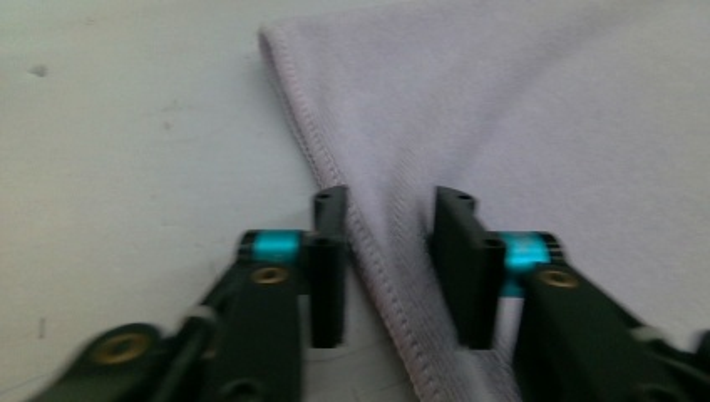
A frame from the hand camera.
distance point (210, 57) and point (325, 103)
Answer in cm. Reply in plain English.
About 6.2 cm.
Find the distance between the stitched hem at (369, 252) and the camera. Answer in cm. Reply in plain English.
Somewhere near 9.0 cm.
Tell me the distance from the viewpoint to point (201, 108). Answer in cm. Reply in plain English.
Its depth is about 13.6 cm.
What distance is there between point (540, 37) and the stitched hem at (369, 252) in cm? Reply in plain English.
My estimate is 15.1 cm.
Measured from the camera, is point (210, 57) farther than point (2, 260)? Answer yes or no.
Yes.
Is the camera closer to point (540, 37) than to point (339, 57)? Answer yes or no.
No.
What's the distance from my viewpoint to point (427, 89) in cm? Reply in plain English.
I'd say 14.1 cm.
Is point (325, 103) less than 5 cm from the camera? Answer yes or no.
No.
